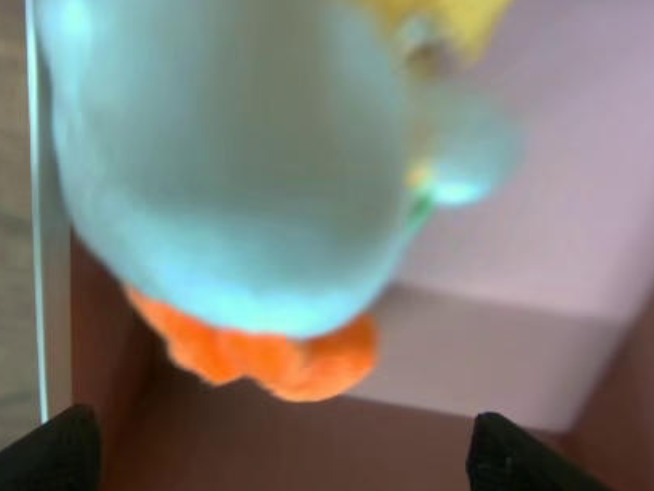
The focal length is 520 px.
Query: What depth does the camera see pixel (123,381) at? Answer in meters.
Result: Approximately 0.166 m.
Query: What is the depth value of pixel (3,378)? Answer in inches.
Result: Estimated at 9.0 in.
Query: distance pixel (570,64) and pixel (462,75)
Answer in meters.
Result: It's about 0.033 m.
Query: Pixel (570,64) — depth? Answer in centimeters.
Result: Somewhere near 16.8 cm.
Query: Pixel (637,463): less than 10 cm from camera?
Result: No.
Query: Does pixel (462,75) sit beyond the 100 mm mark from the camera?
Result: Yes.
